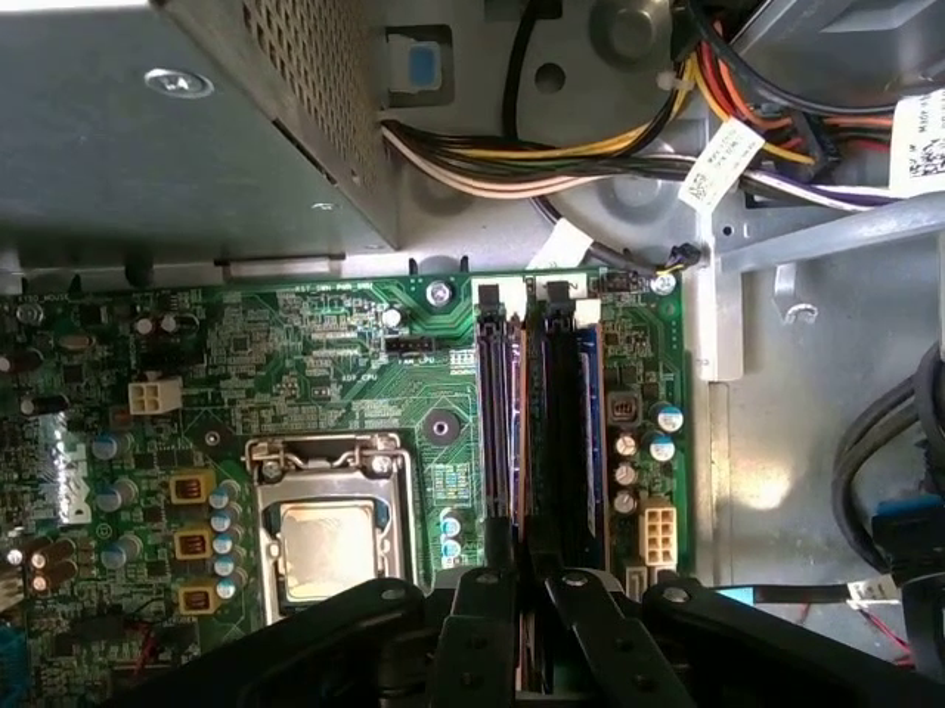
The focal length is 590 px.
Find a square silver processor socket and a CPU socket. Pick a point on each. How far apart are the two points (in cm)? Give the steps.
Square silver processor socket: pixel (330, 542), depth ≈ 18.8 cm
CPU socket: pixel (332, 493), depth ≈ 18.7 cm
Gap across the image ≈ 1.6 cm
Depth gap = 18.8 - 18.7 = 0.1 cm
Total distance = √(gap across the image² + depth gap²) = √(1.6² + 0.1²) = 1.6 cm
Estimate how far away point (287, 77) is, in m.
0.077
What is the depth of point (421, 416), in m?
0.190
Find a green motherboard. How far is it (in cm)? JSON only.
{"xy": [192, 431], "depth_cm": 19.0}
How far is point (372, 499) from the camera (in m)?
0.188
